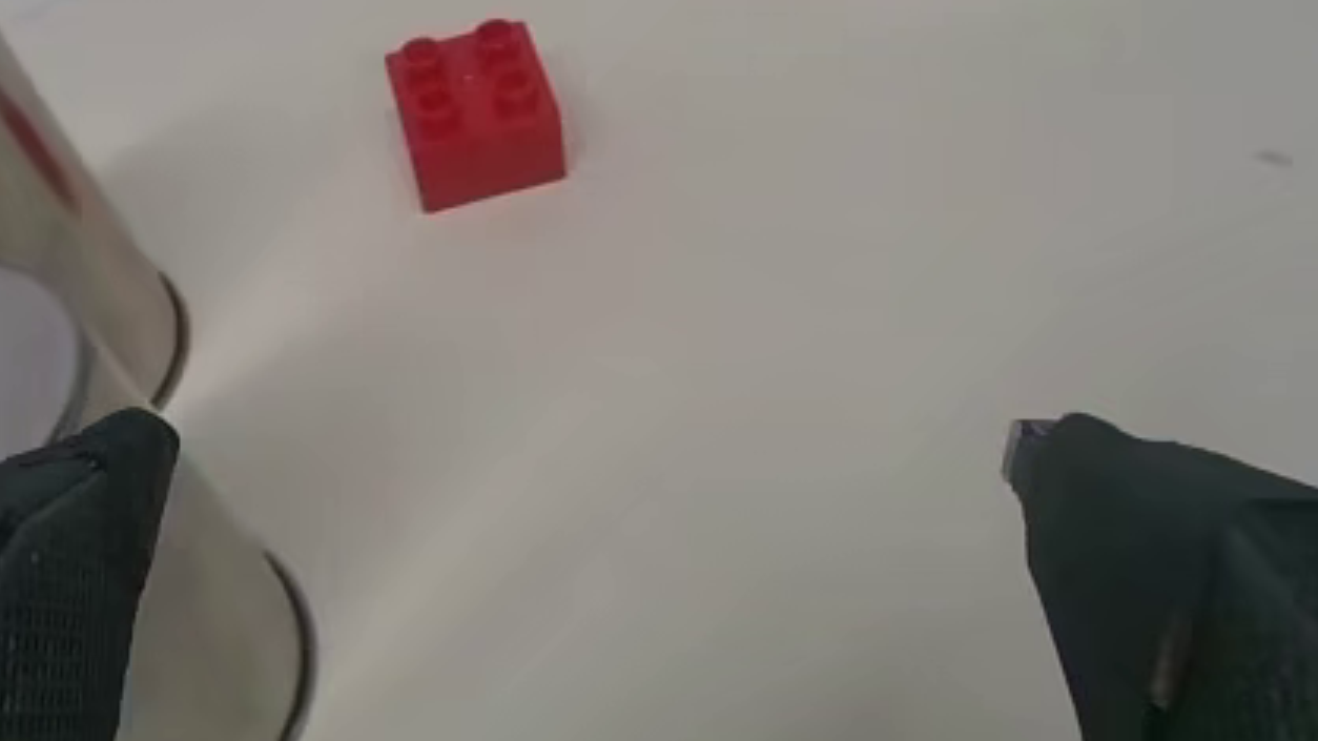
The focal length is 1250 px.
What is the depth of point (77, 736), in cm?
8.0
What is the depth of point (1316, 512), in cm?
7.2
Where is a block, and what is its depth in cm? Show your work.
Pixel: (474, 118)
Endpoints: (460, 36), (499, 193)
Span in pixels = √((499 − 460)² + (193 − 36)²) = 162 px
Actual span ≈ 3.3 cm
Distance = focal length × actual span ÷ span in pixels = 1250 × 3.3 ÷ 162 = 25.5 cm
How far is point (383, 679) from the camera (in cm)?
18.9
